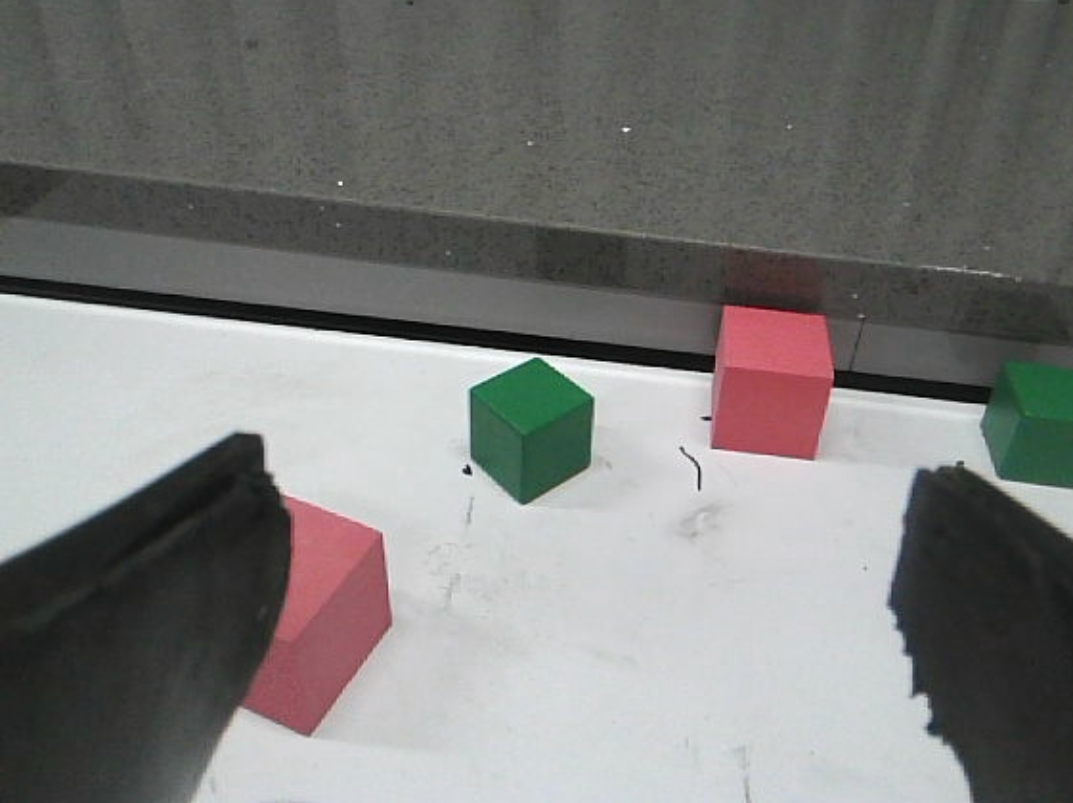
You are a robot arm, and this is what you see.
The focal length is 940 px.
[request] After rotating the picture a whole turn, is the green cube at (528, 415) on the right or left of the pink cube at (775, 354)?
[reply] Left.
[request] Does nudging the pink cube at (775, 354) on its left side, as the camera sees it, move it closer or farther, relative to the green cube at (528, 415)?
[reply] Farther.
